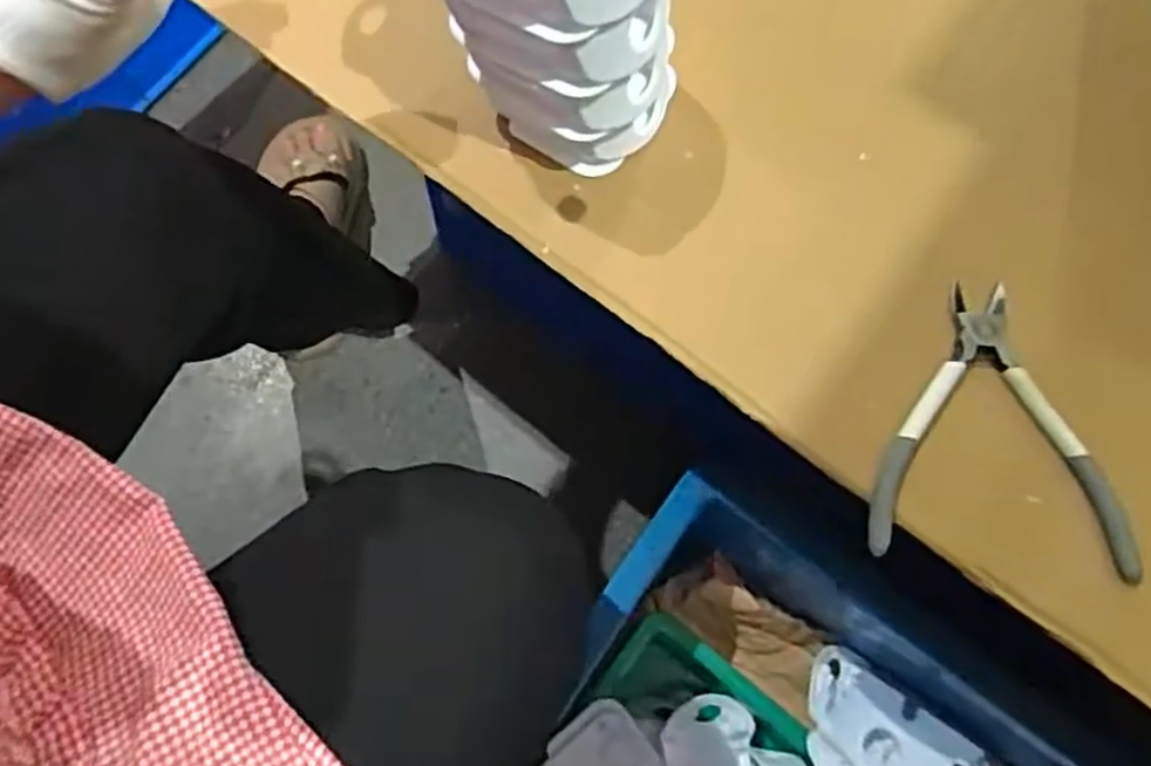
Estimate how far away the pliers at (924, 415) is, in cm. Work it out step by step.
Edges: (955, 285), (1136, 586)
Real span across the view ~ 16.8 cm
Apparent span = sqrt((1136 - 955)**2 + (586 - 285)**2) = 351 px
Focal length ~ 860 px
Distance from the camera = focal length * real span / apparent span = 860 * 16.8 / 351 = 41.2 cm
